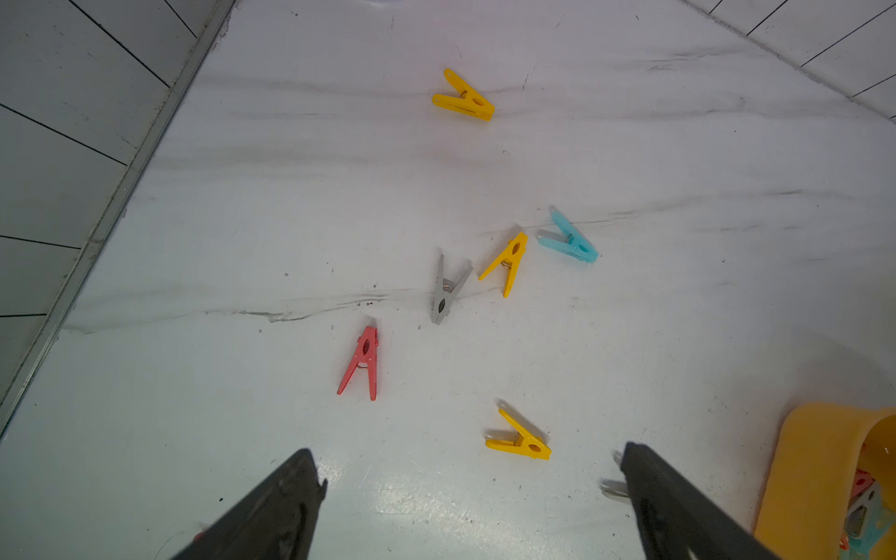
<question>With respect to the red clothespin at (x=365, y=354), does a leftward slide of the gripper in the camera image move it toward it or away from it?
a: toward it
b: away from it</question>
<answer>a</answer>
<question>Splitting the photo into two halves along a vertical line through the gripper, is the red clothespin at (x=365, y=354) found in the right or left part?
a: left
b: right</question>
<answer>a</answer>
